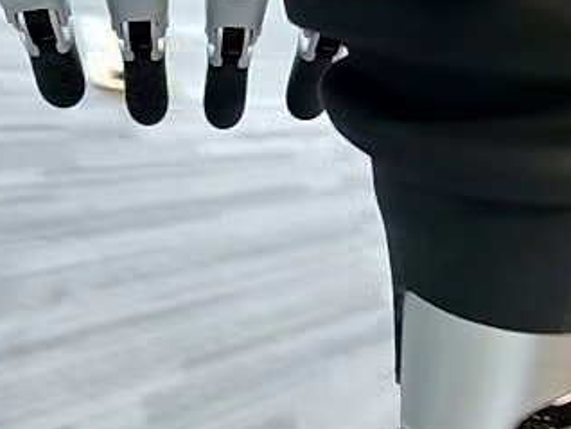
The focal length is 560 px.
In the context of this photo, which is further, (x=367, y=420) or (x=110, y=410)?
(x=367, y=420)

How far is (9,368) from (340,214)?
0.609 meters

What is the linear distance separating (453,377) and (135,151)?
767 millimetres

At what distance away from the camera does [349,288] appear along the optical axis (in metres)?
0.971

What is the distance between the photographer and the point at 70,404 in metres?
0.625

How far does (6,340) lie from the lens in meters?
0.600

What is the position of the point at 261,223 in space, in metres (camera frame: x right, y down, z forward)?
(-0.041, 0.015, 0.901)

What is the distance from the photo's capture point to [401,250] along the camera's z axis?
3.00 inches

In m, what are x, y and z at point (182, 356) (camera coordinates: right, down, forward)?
(-0.139, 0.191, 0.737)

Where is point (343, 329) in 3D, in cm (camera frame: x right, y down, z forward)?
(9.0, 18.7, 93.3)

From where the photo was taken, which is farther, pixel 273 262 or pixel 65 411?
pixel 273 262

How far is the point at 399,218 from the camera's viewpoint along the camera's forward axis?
73 millimetres

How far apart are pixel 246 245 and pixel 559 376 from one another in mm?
802

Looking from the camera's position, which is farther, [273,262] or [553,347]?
[273,262]

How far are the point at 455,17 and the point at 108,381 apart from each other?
689 millimetres

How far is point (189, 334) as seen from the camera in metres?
0.756

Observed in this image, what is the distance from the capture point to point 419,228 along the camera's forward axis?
0.232 feet

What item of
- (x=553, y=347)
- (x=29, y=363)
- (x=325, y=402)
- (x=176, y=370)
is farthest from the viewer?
(x=325, y=402)

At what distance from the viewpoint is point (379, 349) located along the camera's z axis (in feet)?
3.173

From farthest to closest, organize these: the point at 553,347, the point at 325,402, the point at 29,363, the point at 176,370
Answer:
the point at 325,402 > the point at 176,370 > the point at 29,363 > the point at 553,347

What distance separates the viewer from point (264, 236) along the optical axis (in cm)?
89.7

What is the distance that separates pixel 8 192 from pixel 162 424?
1.153ft
